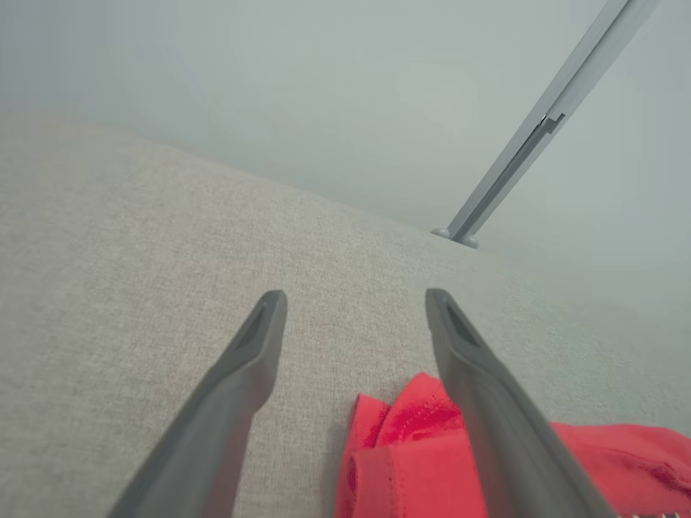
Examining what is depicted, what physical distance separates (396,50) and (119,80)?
0.381 meters

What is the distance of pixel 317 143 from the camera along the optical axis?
56.8 centimetres

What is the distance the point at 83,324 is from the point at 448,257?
0.275m

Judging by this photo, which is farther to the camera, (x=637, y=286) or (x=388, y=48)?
(x=637, y=286)

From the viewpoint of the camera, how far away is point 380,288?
0.809 feet

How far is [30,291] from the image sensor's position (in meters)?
0.152

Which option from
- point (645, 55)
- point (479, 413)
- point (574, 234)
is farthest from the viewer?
point (574, 234)

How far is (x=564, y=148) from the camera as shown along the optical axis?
0.609 metres

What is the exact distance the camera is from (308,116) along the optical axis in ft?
1.776

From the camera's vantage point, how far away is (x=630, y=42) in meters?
0.507

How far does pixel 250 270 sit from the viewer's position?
0.213 m

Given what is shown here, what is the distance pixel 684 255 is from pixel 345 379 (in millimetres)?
1031

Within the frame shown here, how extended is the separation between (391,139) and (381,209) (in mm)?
131

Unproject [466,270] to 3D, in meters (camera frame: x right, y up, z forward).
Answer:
(0.114, -0.010, 0.323)

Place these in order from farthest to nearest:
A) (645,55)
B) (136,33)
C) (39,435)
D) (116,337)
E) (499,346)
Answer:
(645,55) → (136,33) → (499,346) → (116,337) → (39,435)

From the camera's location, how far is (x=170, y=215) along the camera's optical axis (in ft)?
0.739

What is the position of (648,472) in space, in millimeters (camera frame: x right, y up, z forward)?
(159, -112, 165)

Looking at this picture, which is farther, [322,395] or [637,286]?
[637,286]

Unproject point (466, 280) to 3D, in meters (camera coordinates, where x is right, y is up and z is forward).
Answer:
(0.107, -0.018, 0.304)

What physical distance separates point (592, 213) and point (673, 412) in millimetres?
538

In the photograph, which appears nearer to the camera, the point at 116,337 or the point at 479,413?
the point at 479,413

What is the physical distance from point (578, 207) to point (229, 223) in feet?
2.350

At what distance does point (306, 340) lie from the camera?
0.186 m
